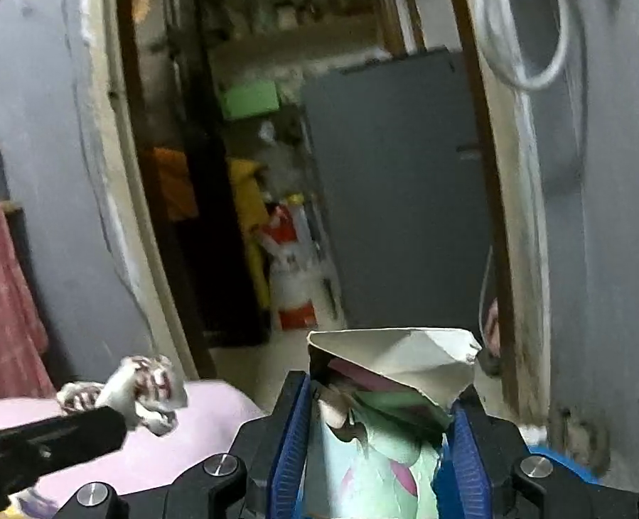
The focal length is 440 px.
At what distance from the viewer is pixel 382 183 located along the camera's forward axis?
1082 millimetres

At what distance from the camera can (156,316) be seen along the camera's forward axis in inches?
30.85

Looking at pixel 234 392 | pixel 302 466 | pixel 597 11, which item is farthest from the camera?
pixel 597 11

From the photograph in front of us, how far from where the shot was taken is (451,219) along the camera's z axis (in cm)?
111.0

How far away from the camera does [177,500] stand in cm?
6.6

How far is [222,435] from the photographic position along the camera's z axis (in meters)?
0.301

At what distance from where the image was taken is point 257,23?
5.955 ft

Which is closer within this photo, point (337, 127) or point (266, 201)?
point (337, 127)

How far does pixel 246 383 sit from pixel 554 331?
3.257 feet

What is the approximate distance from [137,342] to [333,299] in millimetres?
1005

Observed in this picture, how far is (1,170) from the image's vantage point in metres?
0.691

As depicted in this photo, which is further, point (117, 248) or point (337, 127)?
point (337, 127)

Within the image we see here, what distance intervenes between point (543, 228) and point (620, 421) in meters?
0.417

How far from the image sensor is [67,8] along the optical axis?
0.637 metres

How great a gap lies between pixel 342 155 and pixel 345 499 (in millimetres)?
1015

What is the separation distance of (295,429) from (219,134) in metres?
1.580

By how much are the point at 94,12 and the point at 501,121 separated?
79.0cm

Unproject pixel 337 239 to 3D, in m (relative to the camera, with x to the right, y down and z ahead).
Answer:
(0.046, -0.050, 1.108)

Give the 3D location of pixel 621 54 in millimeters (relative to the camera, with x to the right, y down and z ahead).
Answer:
(436, -312, 480)

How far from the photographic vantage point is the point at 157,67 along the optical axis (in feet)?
4.763

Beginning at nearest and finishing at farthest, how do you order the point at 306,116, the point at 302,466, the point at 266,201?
the point at 302,466
the point at 306,116
the point at 266,201

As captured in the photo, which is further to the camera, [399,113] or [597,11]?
[399,113]

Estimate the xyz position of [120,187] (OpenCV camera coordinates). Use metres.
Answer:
(-0.362, -0.131, 0.727)
